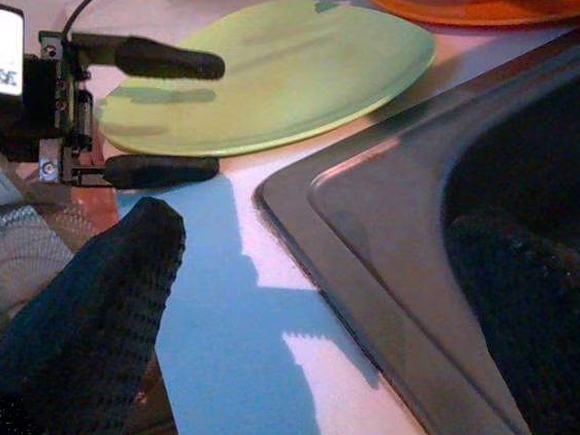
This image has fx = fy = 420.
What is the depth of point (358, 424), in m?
0.126
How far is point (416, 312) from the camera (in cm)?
14.7
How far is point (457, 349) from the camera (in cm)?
13.4
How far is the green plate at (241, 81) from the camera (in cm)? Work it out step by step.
Physical size: about 23.2 cm
Endpoints: (100, 117), (431, 34)
Size in pixels = sqrt((431 - 100)^2 + (117 - 34)^2) = 341 px
Depth = focal length * physical size / size in pixels = 420 * 23.2 / 341 = 28.6 cm
